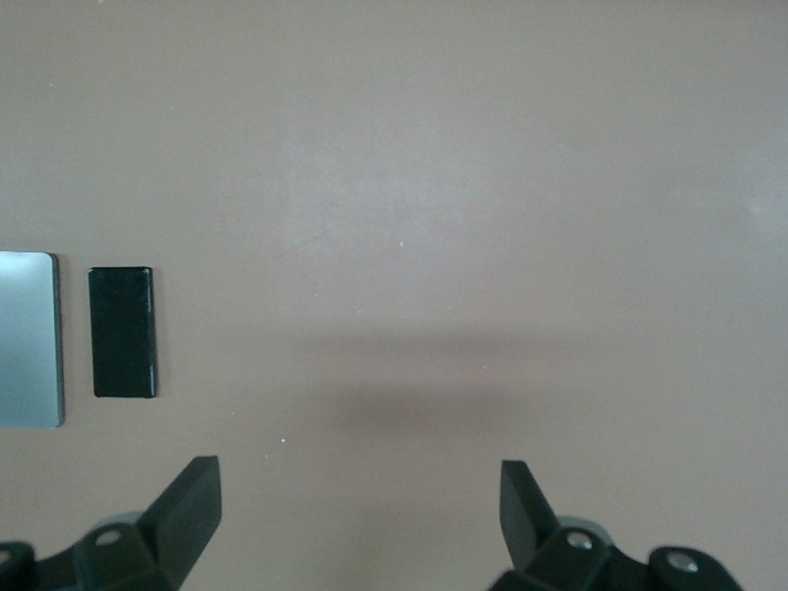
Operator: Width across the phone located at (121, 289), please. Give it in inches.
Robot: Probably around 3.0 in.
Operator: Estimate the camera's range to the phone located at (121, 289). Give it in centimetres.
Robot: Roughly 56.0 cm.
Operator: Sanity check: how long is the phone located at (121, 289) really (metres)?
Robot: Roughly 0.156 m at its longest.
